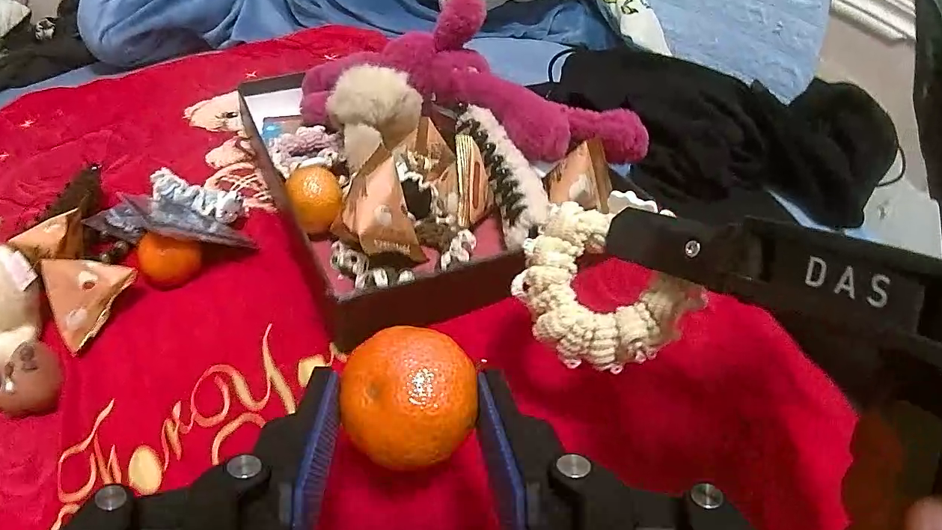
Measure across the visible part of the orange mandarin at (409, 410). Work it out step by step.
True span ≈ 3.8 cm
Edges: (409, 326), (409, 471)
Span in the image = 471 − 326 = 145 px
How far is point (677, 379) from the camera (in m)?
0.198
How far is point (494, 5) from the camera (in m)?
0.786
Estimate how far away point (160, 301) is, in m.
0.227
